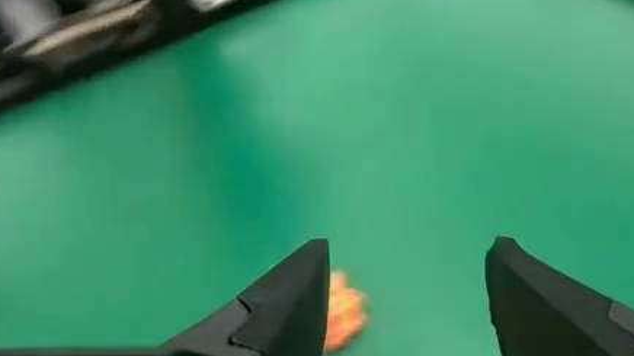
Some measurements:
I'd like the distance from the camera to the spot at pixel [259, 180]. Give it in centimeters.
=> Approximately 35.8 cm.
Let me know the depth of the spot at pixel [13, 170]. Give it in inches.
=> Approximately 16.9 in.
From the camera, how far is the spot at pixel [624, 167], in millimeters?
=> Approximately 297 mm.
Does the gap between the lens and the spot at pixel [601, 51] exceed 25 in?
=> No.
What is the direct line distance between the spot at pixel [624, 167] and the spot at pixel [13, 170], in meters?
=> Approximately 0.482 m.
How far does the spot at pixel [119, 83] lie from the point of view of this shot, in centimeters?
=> Approximately 49.2 cm.
